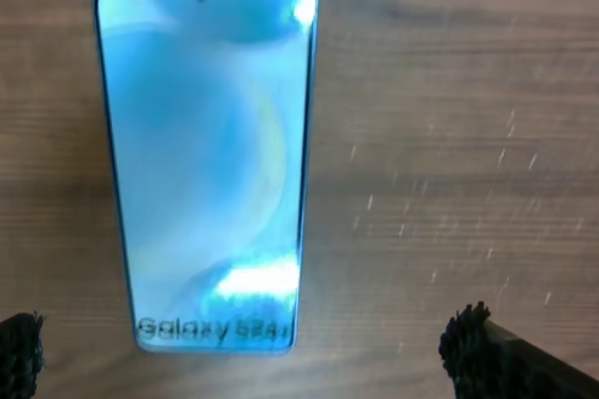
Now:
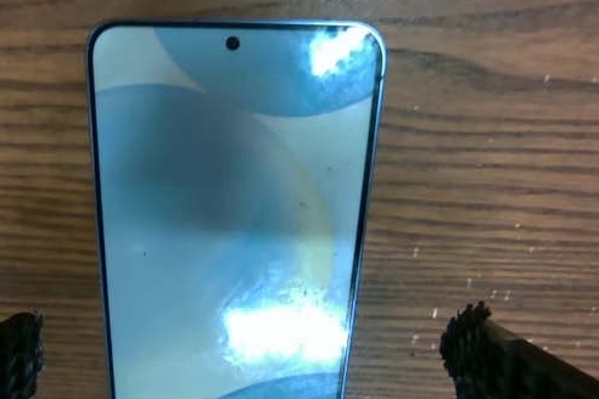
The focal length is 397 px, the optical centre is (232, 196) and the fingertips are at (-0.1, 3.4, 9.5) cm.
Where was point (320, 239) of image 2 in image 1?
[277, 156]
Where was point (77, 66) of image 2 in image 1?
[84, 9]
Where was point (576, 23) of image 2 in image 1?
out of view
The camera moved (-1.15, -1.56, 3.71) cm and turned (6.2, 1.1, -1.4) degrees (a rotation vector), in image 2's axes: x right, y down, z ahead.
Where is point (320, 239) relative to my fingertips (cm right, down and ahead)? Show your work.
Same point in image 1: (277, 156)
Lens distortion: small
With the camera's turn undone = (277, 156) rotated by (-6.2, -1.1, 1.4) degrees = (270, 200)
Shift in x = 270 - 320 = -50 px
Pixels from centre = 270 - 232 = 38 px
Depth = (focal length * move right - pixels from centre * move ahead) / shift = (397 * (-1.15) - 38 * 3.71) / (-50) = (-456.55 - 140.98) / (-50) = -597.53 / (-50) = 12.0 cm
Right of the camera = (x - centre x) * depth / focal length = (320 - 232) * 12.0 / 397 = 2.7 cm
Down from the camera = (y - centre y) * depth / focal length = (239 - 196) * 12.0 / 397 = 1.3 cm
Offset = (right, down, depth) - fingertips = (2.7, 1.3, 12.0) - (-0.1, 3.4, 9.5) = (2.8, -2.1, 2.5) cm
Between the fingers? no
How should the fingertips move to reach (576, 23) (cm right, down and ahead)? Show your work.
Same point in image 1: out of view, so can't triangulate
Depth: about 10.2 cm
Right of the camera: about 9.0 cm
Down from the camera: about -4.5 cm
Offset = (right, down, depth) - fingertips = (9.0, -4.5, 10.2) - (-0.1, 3.4, 9.5) = (9.1, -7.9, 0.7) cm
Between the fingers? no
